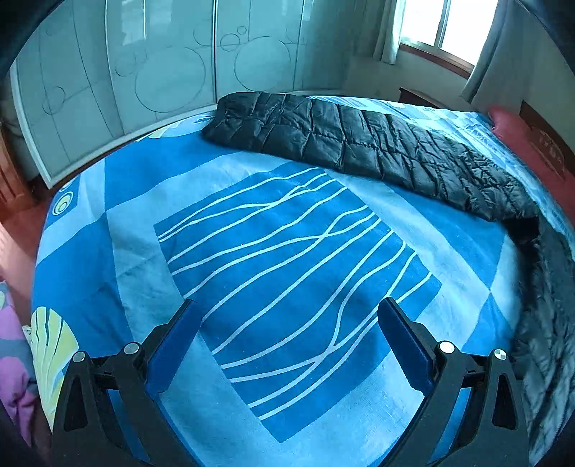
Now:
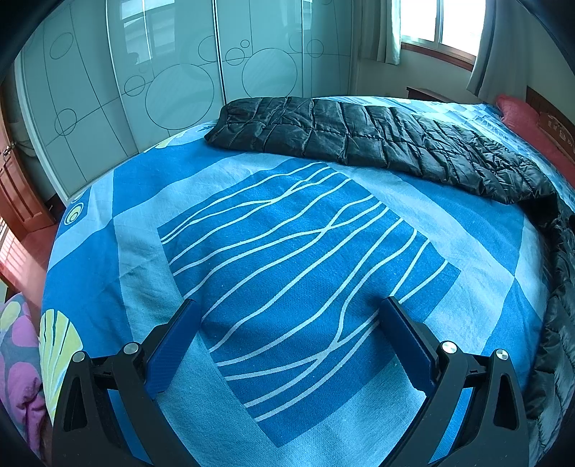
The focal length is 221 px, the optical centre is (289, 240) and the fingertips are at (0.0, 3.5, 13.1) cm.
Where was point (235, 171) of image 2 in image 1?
[233, 171]
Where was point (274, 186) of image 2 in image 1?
[272, 189]
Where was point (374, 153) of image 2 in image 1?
[369, 163]
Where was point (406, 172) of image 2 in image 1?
[398, 184]
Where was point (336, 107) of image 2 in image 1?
[334, 109]
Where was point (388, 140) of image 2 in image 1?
[383, 150]
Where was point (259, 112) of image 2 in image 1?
[257, 108]
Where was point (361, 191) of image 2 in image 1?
[356, 200]
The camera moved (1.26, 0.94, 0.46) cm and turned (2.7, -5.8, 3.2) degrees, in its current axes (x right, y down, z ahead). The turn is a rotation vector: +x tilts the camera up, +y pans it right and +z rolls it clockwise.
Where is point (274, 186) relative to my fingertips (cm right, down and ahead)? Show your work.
Same point in image 1: (272, 189)
Lens distortion: small
With the camera's turn undone = (272, 189) rotated by (-2.7, 5.8, -3.2) degrees = (292, 200)
Disparity in x = 292 - 274 = 18 px
Pixels from centre = 292 - 289 = 3 px
Depth = (focal length * move right - pixels from centre * move ahead) / disparity = (221 * 1.26 - 3 * 0.46) / 18 = (278.46 - 1.38) / 18 = 277.08 / 18 = 15.4 cm
Right of the camera = (x - centre x) * depth / focal length = (274 - 289) * 15.4 / 221 = -1.0 cm
Down from the camera = (y - centre y) * depth / focal length = (186 - 240) * 15.4 / 221 = -3.8 cm
From the fingertips = (right, down, depth) - fingertips = (-1.0, -3.8, 15.4) - (0.0, 3.5, 13.1) = (-1.0, -7.3, 2.3) cm
Would the fingertips close on that exact spot? no
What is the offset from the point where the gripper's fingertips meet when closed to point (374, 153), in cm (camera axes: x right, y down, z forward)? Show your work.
Same point in image 1: (369, 163)
Lens distortion: too large to triangulate
Depth: about 17.1 cm
Right of the camera: about 7.4 cm
Down from the camera: about -7.6 cm
From the fingertips = (right, down, depth) - fingertips = (7.4, -7.6, 17.1) - (0.0, 3.5, 13.1) = (7.4, -11.1, 4.0) cm
Would the fingertips close on that exact spot? no
